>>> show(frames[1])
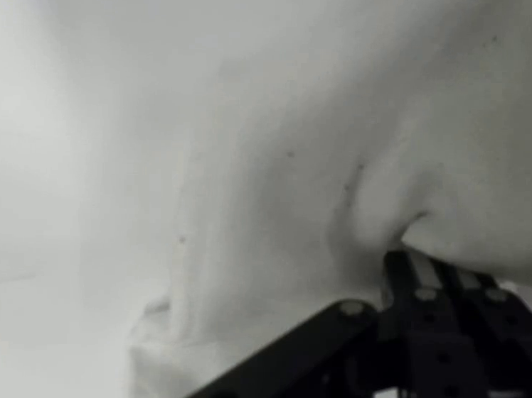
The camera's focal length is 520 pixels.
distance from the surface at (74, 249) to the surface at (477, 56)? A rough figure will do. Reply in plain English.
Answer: It comes to 127 mm.
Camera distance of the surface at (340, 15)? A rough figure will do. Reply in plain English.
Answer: It's 134 mm away.
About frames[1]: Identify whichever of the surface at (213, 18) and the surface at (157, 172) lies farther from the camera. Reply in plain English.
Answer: The surface at (157, 172) is the farther one.
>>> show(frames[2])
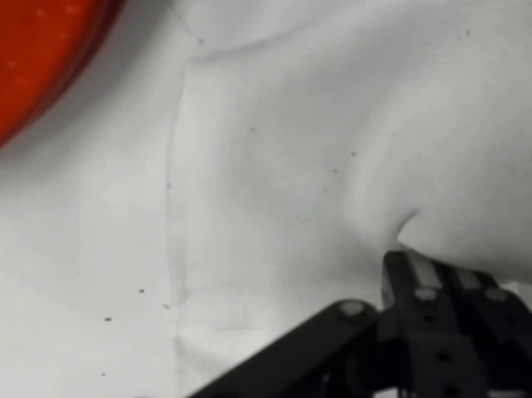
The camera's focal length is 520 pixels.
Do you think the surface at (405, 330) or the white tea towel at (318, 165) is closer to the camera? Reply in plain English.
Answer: The surface at (405, 330) is closer.
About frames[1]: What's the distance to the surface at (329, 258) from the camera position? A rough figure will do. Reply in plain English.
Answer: Estimated at 160 mm.
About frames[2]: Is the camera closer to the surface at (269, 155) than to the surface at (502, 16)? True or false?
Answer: False.
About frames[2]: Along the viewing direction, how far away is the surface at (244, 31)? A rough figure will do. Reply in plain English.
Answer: That's 151 mm.
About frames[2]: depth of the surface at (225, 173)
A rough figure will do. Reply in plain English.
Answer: Maybe 154 mm.
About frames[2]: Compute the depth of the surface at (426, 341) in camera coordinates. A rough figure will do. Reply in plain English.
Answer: 100 mm from the camera.
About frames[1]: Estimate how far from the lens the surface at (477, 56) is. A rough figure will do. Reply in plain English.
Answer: The camera is 130 mm from the surface at (477, 56).
